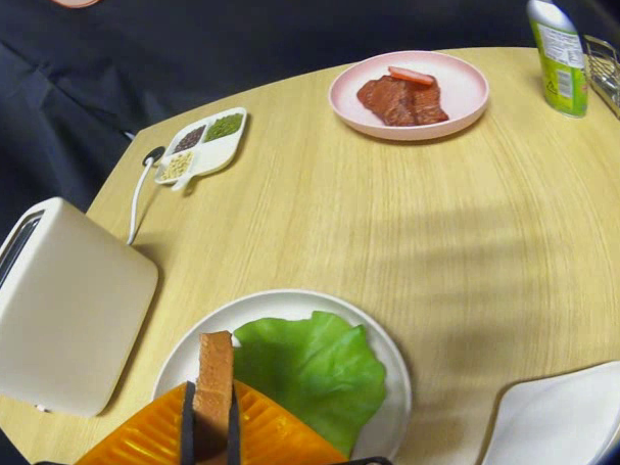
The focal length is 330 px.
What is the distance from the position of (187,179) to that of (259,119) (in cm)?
16.4

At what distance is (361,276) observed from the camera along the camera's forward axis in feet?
0.898

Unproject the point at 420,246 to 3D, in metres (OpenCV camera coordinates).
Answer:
(0.092, 0.012, 0.268)

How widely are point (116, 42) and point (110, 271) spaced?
28.47 inches

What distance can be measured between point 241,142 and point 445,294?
37.0 cm

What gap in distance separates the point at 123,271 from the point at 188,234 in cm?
11.3

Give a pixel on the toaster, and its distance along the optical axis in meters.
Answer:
[54, 308], 0.221 meters

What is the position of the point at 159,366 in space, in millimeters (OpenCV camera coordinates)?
(-143, 156, 286)

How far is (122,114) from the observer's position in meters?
0.840

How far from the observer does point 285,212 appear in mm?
352

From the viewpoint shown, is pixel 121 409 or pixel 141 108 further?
pixel 141 108

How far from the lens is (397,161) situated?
0.332 meters

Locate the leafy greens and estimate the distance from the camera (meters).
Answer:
(310, 369), 0.214 meters

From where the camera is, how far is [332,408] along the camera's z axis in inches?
7.60

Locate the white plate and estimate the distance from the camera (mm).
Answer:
(391, 410), 188 mm

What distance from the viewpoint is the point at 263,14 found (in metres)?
0.514

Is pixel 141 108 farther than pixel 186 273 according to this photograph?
Yes

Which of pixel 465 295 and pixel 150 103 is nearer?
pixel 465 295

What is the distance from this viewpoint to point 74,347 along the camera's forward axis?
0.234m

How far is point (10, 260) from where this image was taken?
0.705 feet
